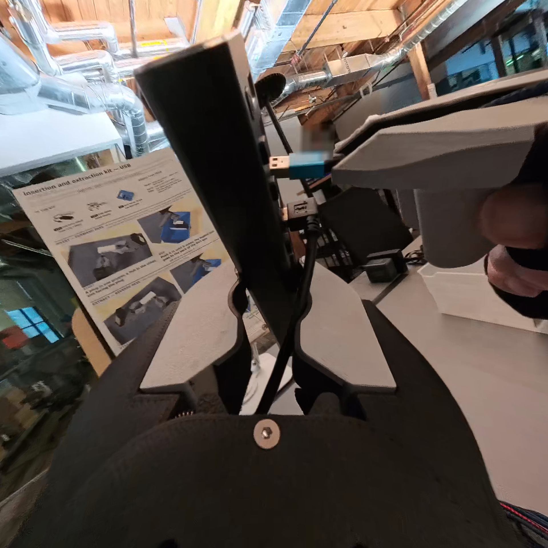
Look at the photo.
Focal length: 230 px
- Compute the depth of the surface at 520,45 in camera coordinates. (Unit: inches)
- about 164.7 in
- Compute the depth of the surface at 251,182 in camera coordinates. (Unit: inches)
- about 2.9 in
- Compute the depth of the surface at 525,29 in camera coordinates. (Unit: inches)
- about 160.2 in
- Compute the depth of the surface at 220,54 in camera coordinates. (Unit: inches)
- about 2.0 in
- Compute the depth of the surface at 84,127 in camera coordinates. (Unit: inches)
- about 85.9 in
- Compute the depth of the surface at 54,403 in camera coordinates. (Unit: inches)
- about 105.6 in
